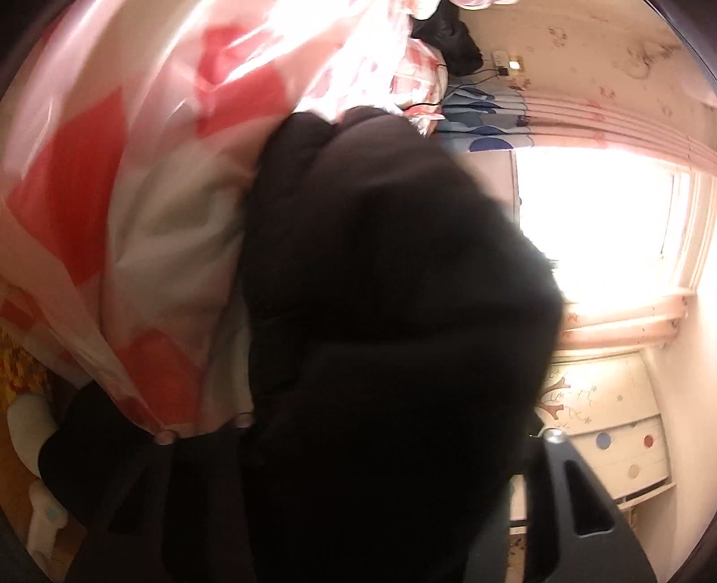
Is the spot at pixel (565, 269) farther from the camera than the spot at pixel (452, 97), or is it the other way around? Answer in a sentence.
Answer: That's the spot at pixel (565, 269).
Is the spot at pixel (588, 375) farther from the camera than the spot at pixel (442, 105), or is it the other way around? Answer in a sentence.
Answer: That's the spot at pixel (588, 375).
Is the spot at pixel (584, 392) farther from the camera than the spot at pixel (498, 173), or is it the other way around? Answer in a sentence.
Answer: That's the spot at pixel (584, 392).
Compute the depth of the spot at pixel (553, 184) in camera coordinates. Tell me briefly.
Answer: Approximately 101.8 centimetres.
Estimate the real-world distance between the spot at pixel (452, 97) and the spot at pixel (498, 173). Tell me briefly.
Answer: Around 41.8 centimetres.
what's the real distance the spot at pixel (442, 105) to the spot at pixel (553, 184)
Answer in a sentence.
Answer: They're about 66.8 centimetres apart.
